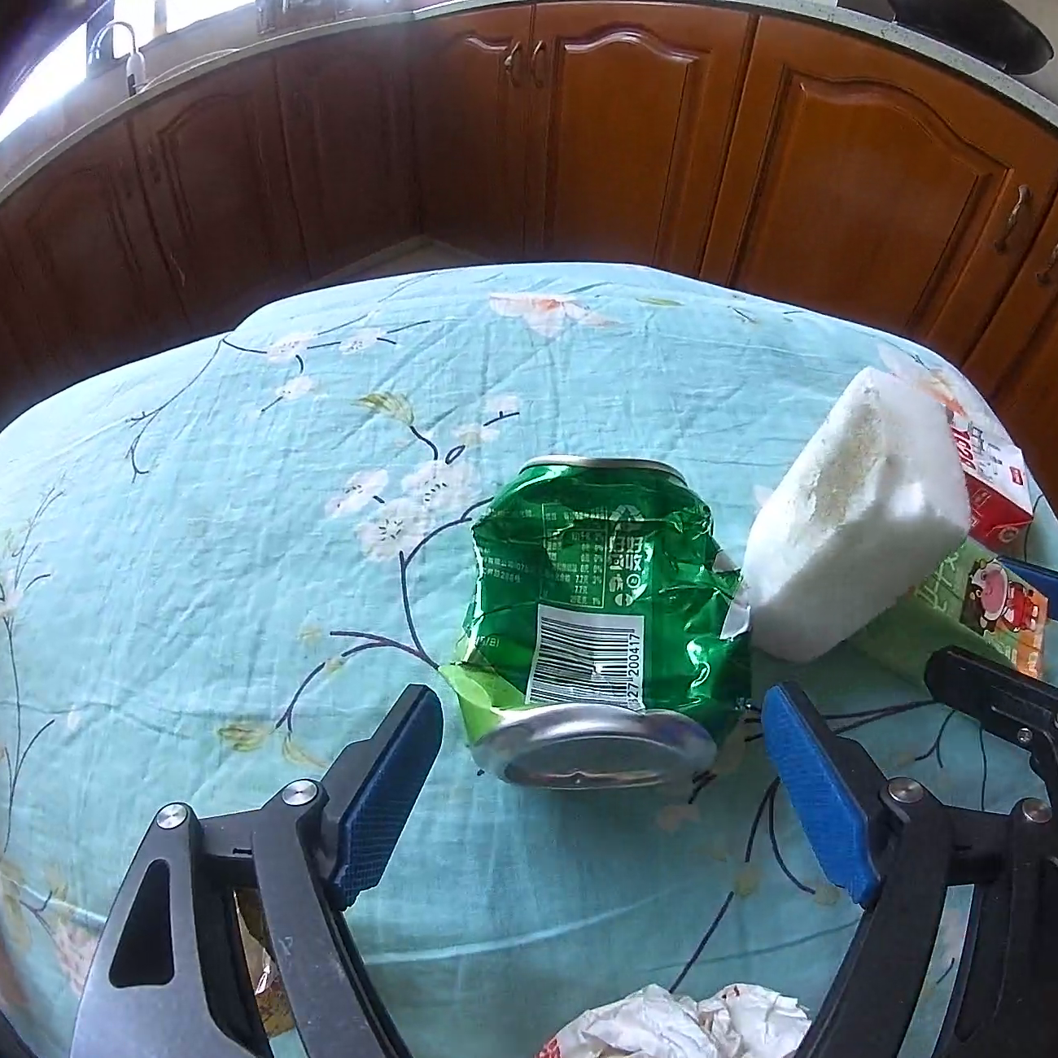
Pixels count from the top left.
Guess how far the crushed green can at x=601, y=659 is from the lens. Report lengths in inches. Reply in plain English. The camera sees the crushed green can at x=601, y=659 at a depth of 4.8 inches.
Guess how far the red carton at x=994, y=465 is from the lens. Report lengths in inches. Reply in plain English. The camera sees the red carton at x=994, y=465 at a depth of 7.0 inches.
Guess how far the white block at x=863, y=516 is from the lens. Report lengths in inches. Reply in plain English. The camera sees the white block at x=863, y=516 at a depth of 3.7 inches.
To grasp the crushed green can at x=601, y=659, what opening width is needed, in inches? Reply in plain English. The crushed green can at x=601, y=659 is approximately 2.8 inches in width.
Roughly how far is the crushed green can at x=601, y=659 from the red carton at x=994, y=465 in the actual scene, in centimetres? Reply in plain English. As the crow flies, the crushed green can at x=601, y=659 to the red carton at x=994, y=465 is 20.1 centimetres.
